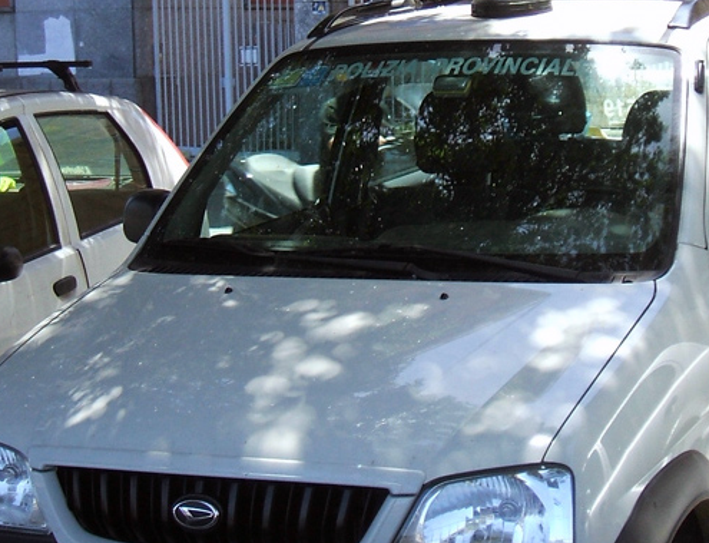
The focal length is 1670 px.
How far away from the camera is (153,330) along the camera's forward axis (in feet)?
13.2

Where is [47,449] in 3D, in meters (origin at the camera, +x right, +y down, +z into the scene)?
(-0.65, 0.38, 3.57)

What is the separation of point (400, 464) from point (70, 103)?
3.67m

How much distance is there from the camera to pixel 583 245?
4107 mm

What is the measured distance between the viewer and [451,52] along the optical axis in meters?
4.71

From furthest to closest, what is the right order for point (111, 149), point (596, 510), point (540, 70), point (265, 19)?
point (265, 19) > point (111, 149) > point (540, 70) > point (596, 510)

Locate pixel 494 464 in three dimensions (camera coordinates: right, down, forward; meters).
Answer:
(0.28, 0.38, 3.27)

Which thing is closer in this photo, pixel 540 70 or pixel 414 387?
pixel 414 387

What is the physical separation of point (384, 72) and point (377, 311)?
1080mm

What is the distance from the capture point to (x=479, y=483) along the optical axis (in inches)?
129

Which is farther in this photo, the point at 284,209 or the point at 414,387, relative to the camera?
the point at 284,209

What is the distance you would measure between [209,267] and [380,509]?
1297mm

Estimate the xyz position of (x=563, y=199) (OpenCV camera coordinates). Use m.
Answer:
(0.53, -0.18, 4.25)

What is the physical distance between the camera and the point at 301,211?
4.55m

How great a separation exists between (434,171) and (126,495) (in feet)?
4.58

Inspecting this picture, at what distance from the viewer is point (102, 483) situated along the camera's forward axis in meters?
3.50

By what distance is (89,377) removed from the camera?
382 centimetres

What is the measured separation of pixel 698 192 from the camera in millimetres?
4164

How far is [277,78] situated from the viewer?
501cm

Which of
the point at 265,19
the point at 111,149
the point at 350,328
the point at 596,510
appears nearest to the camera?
the point at 596,510

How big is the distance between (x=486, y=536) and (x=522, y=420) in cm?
26

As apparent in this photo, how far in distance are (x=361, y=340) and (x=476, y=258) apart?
1.59 feet

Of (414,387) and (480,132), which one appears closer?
(414,387)
